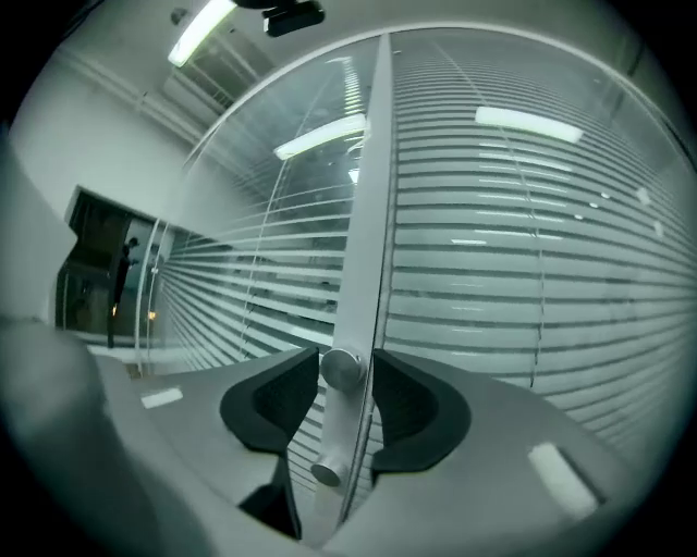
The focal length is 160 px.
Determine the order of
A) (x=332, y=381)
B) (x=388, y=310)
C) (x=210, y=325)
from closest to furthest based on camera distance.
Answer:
1. (x=332, y=381)
2. (x=388, y=310)
3. (x=210, y=325)

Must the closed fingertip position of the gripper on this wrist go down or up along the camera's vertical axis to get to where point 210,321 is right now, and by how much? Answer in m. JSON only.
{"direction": "down", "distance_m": 0.039}

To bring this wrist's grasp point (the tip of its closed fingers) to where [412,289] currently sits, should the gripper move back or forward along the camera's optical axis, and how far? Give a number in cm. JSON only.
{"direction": "forward", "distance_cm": 3.1}

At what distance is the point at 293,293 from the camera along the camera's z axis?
0.648 ft

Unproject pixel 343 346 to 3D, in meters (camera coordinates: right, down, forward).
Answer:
(-0.004, 0.054, 0.117)

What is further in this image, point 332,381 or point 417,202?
point 417,202

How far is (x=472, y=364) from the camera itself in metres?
0.11

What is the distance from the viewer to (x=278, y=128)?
1.022ft

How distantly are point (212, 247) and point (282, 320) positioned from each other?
11.07 inches

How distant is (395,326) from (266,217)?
0.833ft

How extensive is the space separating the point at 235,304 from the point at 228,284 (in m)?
0.05

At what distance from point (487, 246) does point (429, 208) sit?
6.4cm

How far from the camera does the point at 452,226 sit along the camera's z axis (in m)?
0.13

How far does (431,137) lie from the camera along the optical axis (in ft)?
0.51

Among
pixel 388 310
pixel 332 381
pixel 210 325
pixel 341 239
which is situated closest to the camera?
pixel 332 381

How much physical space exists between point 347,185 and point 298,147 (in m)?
0.17

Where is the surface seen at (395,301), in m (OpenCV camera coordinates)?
(0.041, 0.024, 0.139)

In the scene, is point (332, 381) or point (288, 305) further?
point (288, 305)

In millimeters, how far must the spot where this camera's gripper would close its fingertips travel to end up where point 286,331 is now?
111

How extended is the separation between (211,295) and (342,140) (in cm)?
37.3

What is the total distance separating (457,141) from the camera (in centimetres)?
14.4

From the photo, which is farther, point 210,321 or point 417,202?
point 210,321

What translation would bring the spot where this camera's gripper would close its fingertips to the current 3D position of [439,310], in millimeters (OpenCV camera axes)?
(83, -23, 19)

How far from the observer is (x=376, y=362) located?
0.286ft

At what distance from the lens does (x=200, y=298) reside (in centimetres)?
29.4

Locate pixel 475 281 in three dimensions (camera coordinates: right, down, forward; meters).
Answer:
(0.107, 0.005, 0.119)

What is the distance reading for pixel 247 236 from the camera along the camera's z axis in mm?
259
